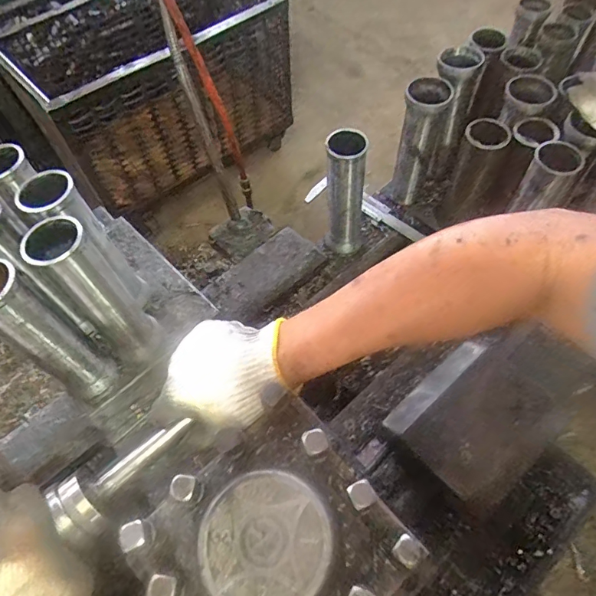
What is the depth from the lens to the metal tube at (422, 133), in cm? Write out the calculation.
Opposite edges: (433, 77), (404, 206)
Actual size across the view ≈ 19.2 cm
Size in the image = √((433 - 404)² + (206 - 77)²) = 132 px
Focal length ≈ 460 px
Distance = focal length × actual size / size in the image = 460 × 19.2 / 132 = 66.9 cm
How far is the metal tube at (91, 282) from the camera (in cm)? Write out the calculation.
Opposite edges: (33, 226), (161, 355)
Actual size across the view ≈ 18.2 cm
Size in the image = √((161 - 33)² + (355 - 226)²) = 182 px
Distance = focal length × actual size / size in the image = 460 × 18.2 / 182 = 46.0 cm
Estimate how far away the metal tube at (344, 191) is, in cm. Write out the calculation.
Opposite edges: (346, 128), (346, 255)
Actual size across the view ≈ 17.3 cm
Size in the image = 255 - 128 = 127 px
Distance = focal length × actual size / size in the image = 460 × 17.3 / 127 = 62.7 cm
